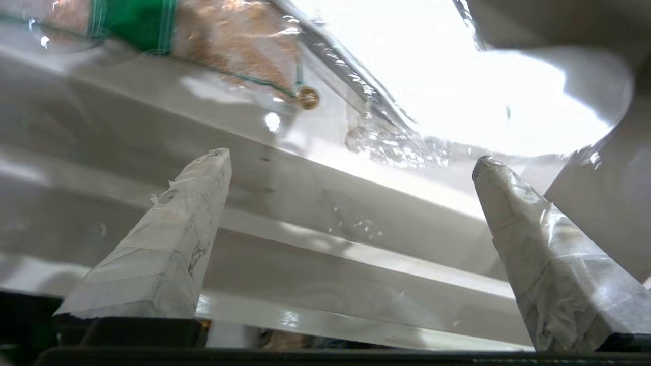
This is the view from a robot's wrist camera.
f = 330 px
How far is the slippers @ column 458, row 92 from where the picture was taken? [metres] 0.324 m
Pixel column 87, row 50 or pixel column 624, row 55, which one's closer? pixel column 87, row 50
For this image, determine the depth of pixel column 247, row 152. [metres] 0.340 m
What is the depth value of pixel column 595, row 160? [metres] 0.407 m
Depth reading at pixel column 474, row 112? [metres] 0.338 m
So how far away from us is pixel column 520, row 48 in this picture? [metres] 0.351 m
